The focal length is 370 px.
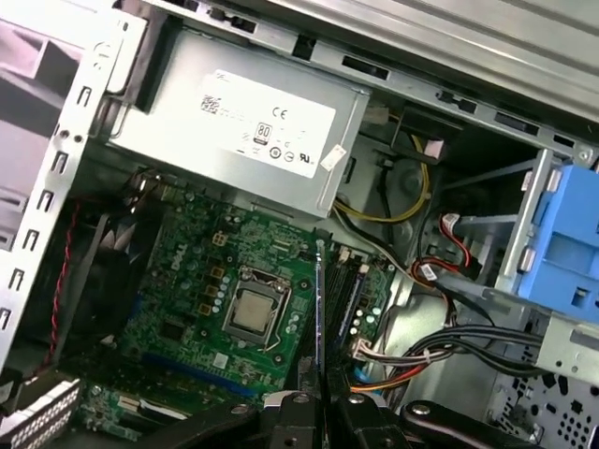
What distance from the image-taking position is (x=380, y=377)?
1.105ft

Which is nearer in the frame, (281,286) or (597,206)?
(597,206)

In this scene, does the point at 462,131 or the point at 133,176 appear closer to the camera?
the point at 462,131

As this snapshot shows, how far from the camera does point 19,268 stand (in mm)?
194

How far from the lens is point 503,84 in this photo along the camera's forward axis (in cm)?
19.9

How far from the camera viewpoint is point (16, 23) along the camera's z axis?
362mm

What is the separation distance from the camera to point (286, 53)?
0.207m

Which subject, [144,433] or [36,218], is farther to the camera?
[144,433]

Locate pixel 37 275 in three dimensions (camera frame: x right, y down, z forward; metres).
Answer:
(-0.140, 0.025, 0.197)

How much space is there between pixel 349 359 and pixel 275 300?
87 mm

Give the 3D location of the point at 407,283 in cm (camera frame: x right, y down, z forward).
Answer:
(10.7, 5.3, 36.3)

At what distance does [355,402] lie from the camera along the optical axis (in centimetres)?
11.4

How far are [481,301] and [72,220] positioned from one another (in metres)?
0.298

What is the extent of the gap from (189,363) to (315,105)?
10.57 inches

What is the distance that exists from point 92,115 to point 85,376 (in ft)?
0.664

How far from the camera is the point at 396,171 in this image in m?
0.368

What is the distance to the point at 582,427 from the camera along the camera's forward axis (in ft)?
0.922

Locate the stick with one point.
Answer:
(321, 310)
